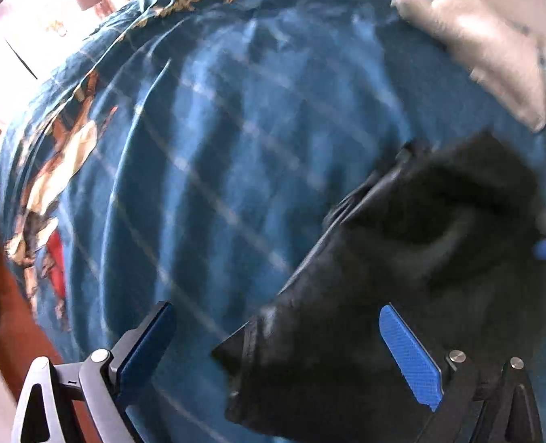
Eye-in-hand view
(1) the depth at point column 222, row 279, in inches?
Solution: About 6.7 inches
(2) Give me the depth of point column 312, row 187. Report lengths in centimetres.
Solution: About 19.7 centimetres
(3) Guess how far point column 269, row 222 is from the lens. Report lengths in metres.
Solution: About 0.186 metres
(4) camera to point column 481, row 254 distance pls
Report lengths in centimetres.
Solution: About 16.1 centimetres
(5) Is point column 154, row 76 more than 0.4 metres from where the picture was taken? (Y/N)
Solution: N
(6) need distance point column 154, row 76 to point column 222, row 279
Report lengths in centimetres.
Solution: About 25.0 centimetres
